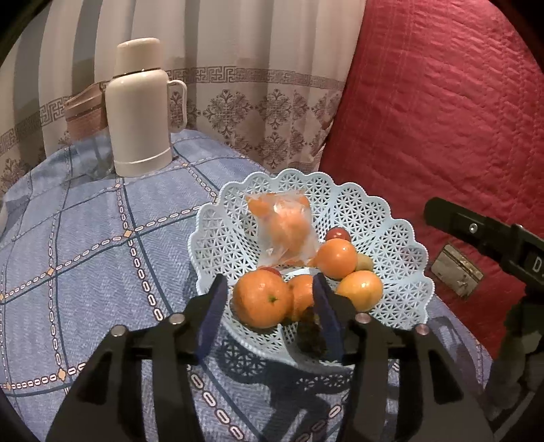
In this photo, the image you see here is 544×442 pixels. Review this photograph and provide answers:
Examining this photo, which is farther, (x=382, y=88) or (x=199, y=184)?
(x=382, y=88)

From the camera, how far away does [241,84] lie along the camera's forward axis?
1.904 ft

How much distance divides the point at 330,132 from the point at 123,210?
3.367 feet

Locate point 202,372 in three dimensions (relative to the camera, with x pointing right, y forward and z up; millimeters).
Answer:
(-49, 118, -108)

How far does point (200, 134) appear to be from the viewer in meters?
0.486

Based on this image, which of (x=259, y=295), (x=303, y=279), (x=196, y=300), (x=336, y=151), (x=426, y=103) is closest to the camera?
(x=196, y=300)

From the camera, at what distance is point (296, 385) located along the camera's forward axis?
11.9cm

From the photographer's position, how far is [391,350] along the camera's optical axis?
0.060 meters

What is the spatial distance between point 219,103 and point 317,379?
624 mm

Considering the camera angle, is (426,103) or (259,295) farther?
(426,103)

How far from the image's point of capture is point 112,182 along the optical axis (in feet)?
0.931

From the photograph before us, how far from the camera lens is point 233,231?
0.204 metres

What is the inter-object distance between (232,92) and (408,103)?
2.411 ft

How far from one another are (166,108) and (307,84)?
62.6cm

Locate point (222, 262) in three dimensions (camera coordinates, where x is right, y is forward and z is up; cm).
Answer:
(-4.0, 17.2, -3.2)

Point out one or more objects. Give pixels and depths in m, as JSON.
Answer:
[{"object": "basket", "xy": [401, 245], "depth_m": 0.193}]

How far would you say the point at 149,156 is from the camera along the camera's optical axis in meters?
0.310

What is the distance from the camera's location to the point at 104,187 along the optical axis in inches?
10.55
